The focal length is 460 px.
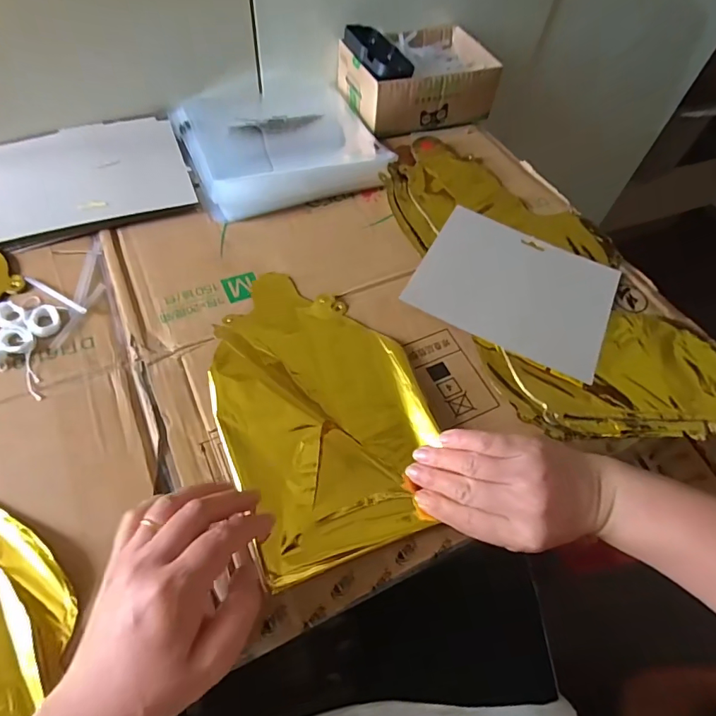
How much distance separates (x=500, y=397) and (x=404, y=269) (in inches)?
6.45

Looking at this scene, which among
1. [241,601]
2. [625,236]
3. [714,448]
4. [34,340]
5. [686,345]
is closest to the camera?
[241,601]

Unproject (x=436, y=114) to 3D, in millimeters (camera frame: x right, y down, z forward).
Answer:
(106, -329, 625)

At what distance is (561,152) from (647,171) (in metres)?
0.478

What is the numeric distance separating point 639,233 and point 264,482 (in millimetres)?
1988

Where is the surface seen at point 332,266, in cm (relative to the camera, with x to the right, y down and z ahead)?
(-2.7, -9.5, 48.1)

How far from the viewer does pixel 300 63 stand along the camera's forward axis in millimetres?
673

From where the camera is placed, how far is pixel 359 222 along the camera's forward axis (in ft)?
1.703

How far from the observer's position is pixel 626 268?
1.697 feet

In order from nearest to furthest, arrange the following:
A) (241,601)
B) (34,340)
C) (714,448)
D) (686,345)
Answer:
(241,601)
(34,340)
(686,345)
(714,448)

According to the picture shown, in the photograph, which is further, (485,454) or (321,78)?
(321,78)

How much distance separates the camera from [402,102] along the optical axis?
0.589m

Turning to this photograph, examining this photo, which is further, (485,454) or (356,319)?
(356,319)

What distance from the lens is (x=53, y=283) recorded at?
0.445m

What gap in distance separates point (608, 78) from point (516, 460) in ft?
4.465

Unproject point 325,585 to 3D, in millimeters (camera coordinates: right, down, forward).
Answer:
(-23, 160, 325)

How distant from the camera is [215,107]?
60.3cm

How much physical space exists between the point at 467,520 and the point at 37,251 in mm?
481

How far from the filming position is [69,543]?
0.321 meters

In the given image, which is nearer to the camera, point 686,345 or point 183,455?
point 183,455

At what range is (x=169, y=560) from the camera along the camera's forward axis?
252mm

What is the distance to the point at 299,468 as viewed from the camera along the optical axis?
1.145 ft

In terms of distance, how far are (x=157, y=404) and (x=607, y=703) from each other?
0.698 m
